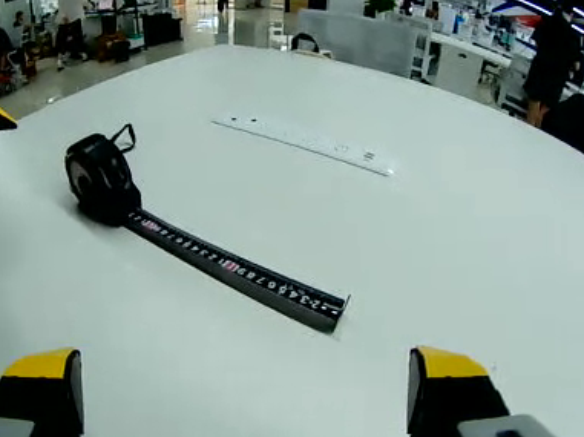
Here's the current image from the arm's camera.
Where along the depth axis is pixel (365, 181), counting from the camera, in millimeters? Around 414 millimeters
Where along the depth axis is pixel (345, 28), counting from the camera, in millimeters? Around 968 millimeters
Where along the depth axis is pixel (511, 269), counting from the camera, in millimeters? Around 313 millimeters
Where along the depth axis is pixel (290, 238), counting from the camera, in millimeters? Around 322 millimeters
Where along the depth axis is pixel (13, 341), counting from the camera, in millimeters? Around 183 millimeters
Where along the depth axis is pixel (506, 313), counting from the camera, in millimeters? Around 266 millimeters
